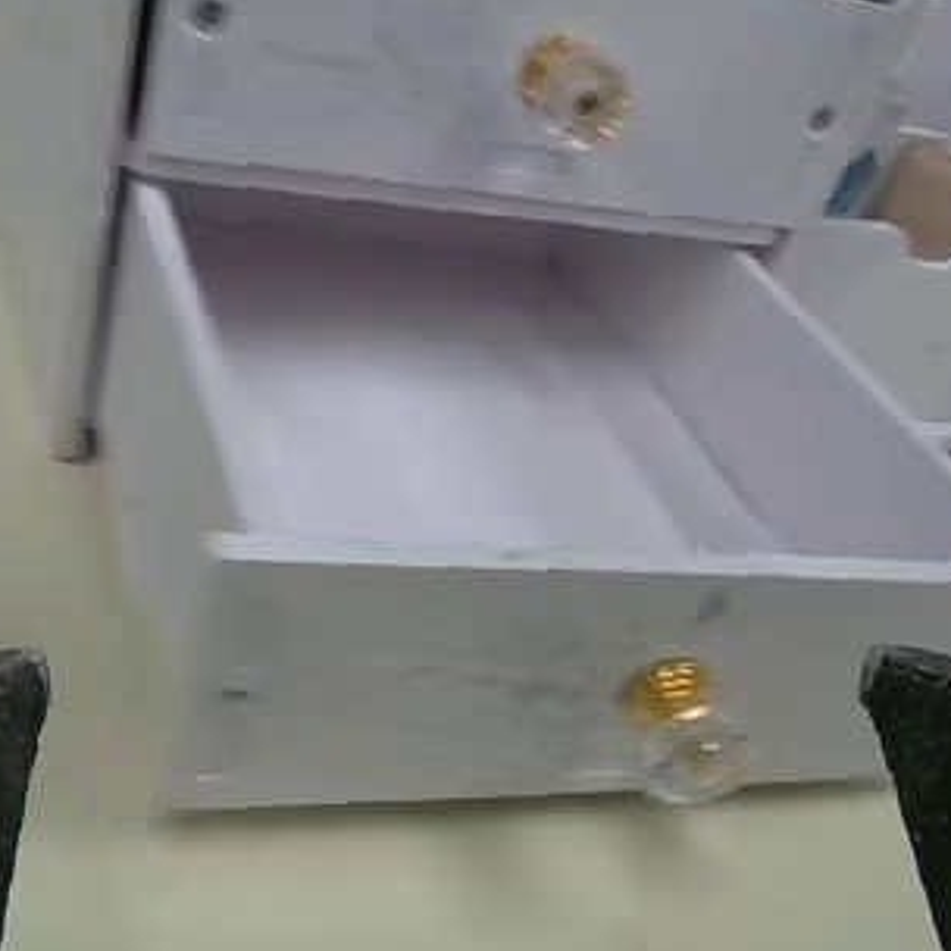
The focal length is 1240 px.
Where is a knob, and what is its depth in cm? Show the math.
Pixel: (699, 746)
Edges: (645, 742), (729, 716)
Size in the image = sqrt((729 - 645)^2 + (742 - 716)^2) = 88 px
True size: about 1.4 cm
Depth = focal length * true size / size in the image = 1240 * 1.4 / 88 = 19.7 cm
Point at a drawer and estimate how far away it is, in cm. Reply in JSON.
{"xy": [448, 470], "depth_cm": 26.6}
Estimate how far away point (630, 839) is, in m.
0.210
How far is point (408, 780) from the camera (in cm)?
19.6
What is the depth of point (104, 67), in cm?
20.9
